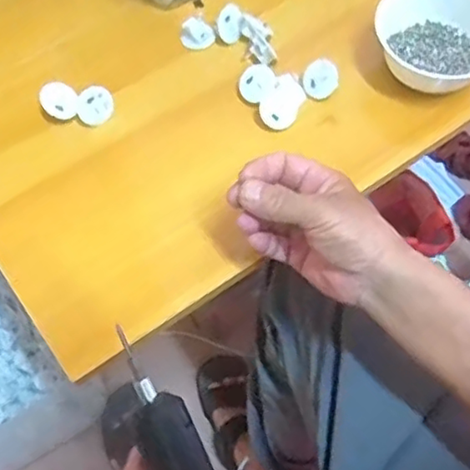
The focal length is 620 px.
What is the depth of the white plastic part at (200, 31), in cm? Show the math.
Edges: (179, 35), (216, 35)
Actual size ≈ 3.4 cm
Apparent size = 216 − 179 = 37 px
Depth = focal length × actual size ÷ apparent size = 620 × 3.4 ÷ 37 = 57.0 cm
